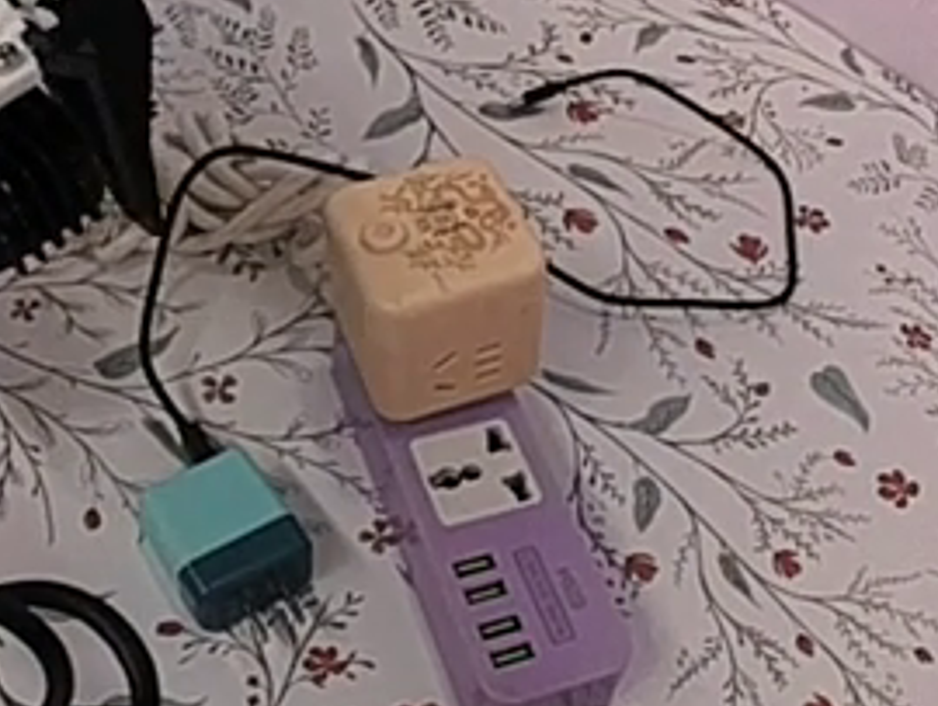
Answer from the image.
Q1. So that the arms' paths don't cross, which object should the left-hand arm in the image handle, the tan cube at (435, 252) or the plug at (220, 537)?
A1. the plug

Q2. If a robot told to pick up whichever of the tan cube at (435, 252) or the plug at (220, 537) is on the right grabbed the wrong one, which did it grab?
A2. the plug

